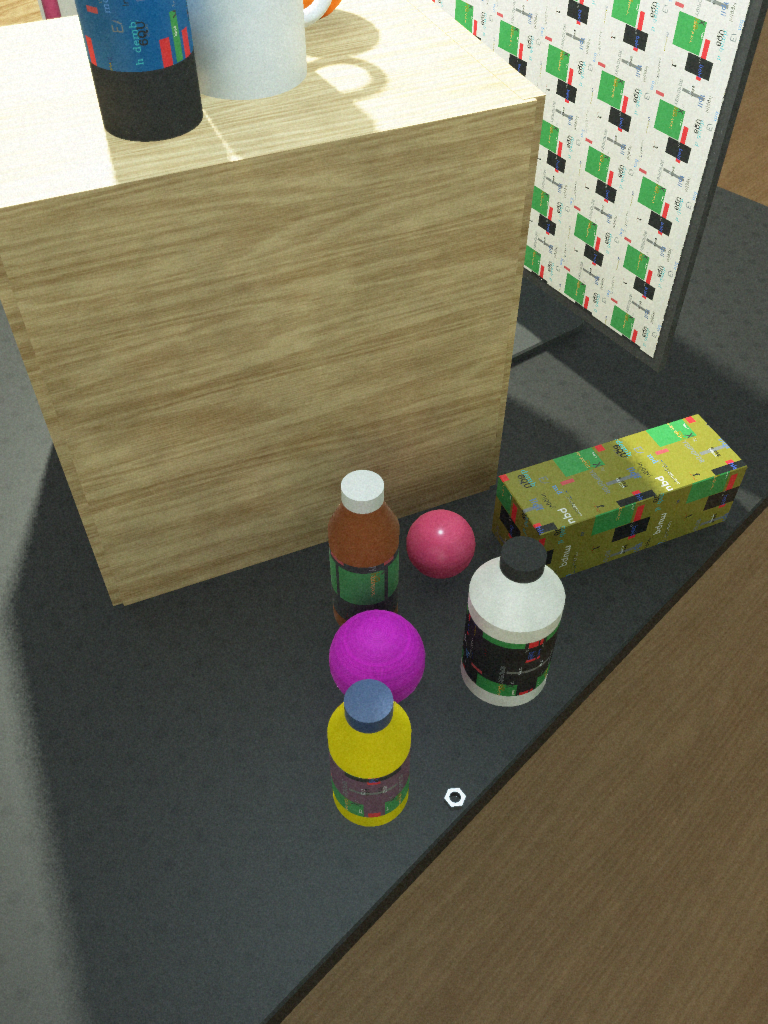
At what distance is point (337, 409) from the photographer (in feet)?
2.288

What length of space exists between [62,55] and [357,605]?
43.4 cm

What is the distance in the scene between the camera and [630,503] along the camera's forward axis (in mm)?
738

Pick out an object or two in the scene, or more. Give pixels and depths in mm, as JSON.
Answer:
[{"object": "bottle", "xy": [363, 548], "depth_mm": 660}]

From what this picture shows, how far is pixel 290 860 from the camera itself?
2.028 feet

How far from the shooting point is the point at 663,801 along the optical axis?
1466mm

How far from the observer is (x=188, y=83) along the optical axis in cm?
53.6

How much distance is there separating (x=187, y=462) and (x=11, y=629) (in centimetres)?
21.3

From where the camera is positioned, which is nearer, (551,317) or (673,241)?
(673,241)

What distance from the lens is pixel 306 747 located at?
67.3 cm

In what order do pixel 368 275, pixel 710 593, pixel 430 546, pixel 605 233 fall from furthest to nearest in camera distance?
pixel 710 593
pixel 605 233
pixel 430 546
pixel 368 275

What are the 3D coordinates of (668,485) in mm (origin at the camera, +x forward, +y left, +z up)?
(751, -230, 21)

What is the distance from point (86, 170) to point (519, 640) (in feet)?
1.297

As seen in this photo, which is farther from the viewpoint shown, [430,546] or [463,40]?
[430,546]

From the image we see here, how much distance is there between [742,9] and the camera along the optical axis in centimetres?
61.1

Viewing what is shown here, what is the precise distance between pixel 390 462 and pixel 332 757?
266 mm

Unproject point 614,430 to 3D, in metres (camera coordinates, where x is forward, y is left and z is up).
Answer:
(0.895, -0.222, 0.079)

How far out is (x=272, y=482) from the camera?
725 mm
